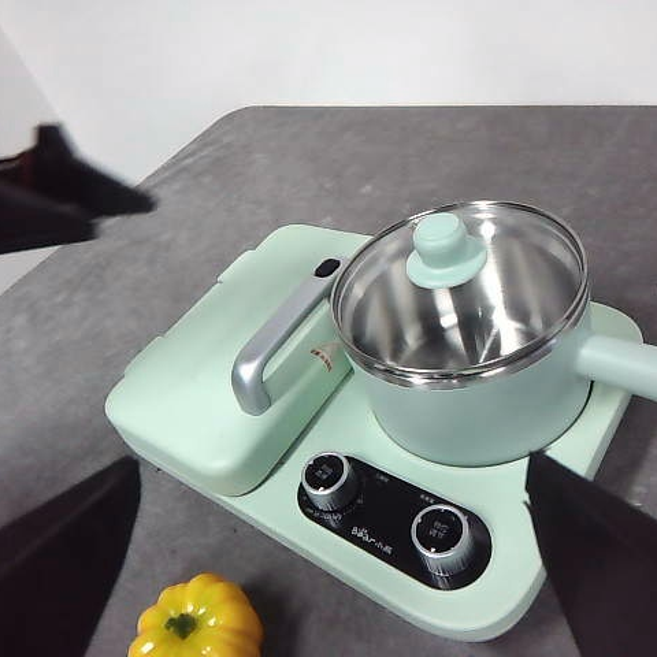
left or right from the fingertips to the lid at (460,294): right
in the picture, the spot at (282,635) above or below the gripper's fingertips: below
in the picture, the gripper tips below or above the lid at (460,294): below
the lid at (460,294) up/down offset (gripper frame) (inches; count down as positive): 1.6
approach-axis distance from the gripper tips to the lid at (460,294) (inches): 9.4
